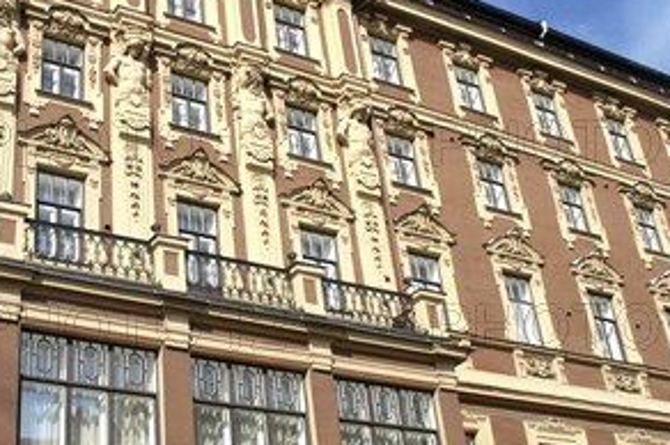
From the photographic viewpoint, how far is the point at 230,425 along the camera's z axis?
16655 millimetres

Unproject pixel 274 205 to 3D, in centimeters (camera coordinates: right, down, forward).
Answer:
(-129, -36, 2122)

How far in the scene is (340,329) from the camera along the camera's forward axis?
18362mm

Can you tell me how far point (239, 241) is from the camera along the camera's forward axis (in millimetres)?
20297

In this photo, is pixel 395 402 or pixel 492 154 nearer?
pixel 395 402

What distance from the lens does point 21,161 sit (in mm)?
18216

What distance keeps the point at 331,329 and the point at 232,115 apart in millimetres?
6133

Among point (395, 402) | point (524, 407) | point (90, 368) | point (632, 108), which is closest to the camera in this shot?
point (90, 368)

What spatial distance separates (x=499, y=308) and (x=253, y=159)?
693cm

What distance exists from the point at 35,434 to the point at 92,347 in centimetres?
169

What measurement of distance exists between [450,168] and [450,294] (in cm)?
386

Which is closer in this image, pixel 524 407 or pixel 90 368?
pixel 90 368

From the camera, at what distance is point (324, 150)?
23.3 meters

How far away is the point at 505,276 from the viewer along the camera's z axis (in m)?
25.0

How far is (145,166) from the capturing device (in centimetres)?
1975

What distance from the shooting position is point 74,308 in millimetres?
15642

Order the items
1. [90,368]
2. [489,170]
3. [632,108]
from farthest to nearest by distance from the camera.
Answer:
[632,108]
[489,170]
[90,368]

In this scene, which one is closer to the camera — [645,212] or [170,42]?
[170,42]

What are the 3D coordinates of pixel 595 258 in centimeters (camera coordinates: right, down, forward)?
(664, 91, 2715)

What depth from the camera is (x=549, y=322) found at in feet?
81.6

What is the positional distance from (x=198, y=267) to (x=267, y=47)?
302 inches

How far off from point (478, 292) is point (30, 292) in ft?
38.8

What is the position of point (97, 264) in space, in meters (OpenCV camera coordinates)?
(-3.99, 0.72, 16.60)
